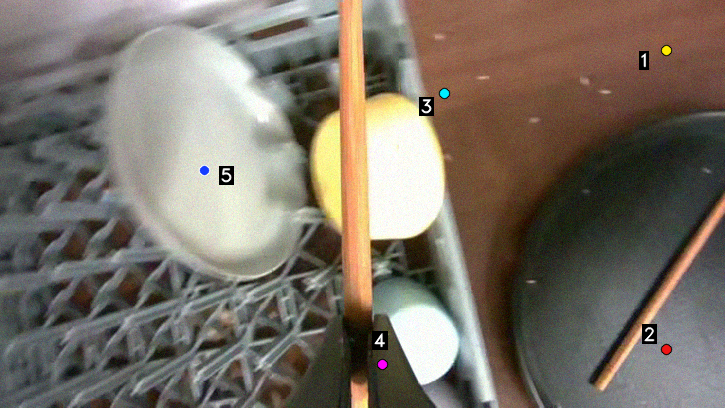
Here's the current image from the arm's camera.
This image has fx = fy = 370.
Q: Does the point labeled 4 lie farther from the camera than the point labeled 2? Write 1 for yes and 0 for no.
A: 0
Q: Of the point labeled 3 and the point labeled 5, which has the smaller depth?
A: The point labeled 5
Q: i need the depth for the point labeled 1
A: 358 mm
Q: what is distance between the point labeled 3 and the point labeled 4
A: 349 mm
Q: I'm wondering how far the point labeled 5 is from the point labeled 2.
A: 430 mm
